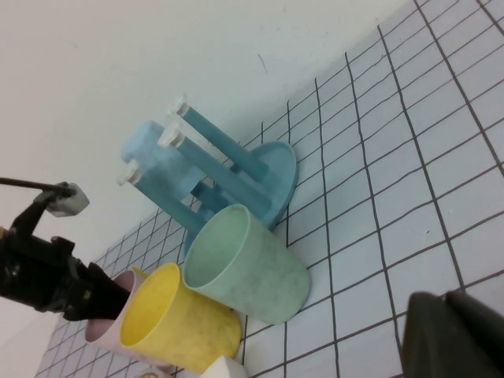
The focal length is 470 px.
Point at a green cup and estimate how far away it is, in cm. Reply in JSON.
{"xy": [239, 265], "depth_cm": 32.6}
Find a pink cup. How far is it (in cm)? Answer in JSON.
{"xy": [102, 331], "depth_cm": 43.6}
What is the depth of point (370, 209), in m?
0.379
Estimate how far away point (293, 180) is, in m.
0.472
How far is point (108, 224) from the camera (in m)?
0.757
